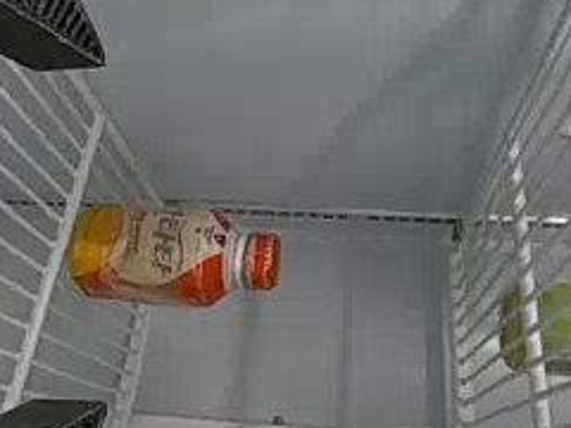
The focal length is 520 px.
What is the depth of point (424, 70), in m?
0.310
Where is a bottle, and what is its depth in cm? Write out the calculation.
Pixel: (155, 257)
Opposite edges: (72, 253), (278, 263)
Size in pixels = √((278 − 72)² + (263 − 253)²) = 206 px
Actual size ≈ 12.8 cm
Depth = focal length × actual size / size in pixels = 520 × 12.8 / 206 = 32.3 cm
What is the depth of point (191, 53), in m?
0.313
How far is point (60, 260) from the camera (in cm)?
31.2
